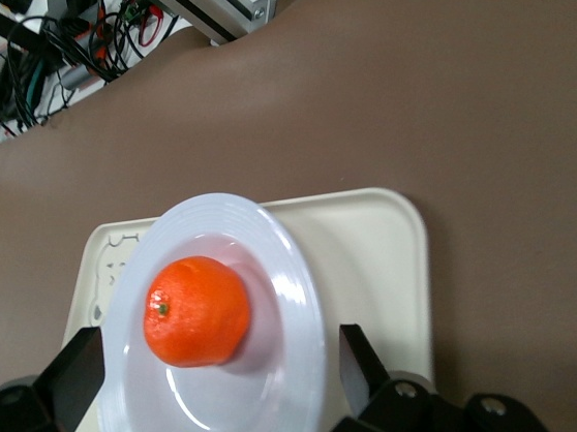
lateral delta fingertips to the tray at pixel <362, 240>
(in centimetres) Around 8.2 centimetres right.
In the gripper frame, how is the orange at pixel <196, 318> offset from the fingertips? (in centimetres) Shift 2.1 centimetres left, 3.4 centimetres down and 8.5 centimetres forward.
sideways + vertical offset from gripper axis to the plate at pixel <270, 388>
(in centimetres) To center the plate at pixel <270, 388> on the tool axis, the gripper moves 2.6 centimetres right and 8.4 centimetres down.
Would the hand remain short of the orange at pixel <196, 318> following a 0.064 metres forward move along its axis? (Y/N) Y
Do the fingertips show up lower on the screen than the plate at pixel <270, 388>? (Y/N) N.
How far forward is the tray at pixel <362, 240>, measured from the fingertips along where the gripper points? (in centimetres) Approx. 8.6 centimetres.
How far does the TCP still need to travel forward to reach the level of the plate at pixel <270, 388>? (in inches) Around 3.5 inches forward.
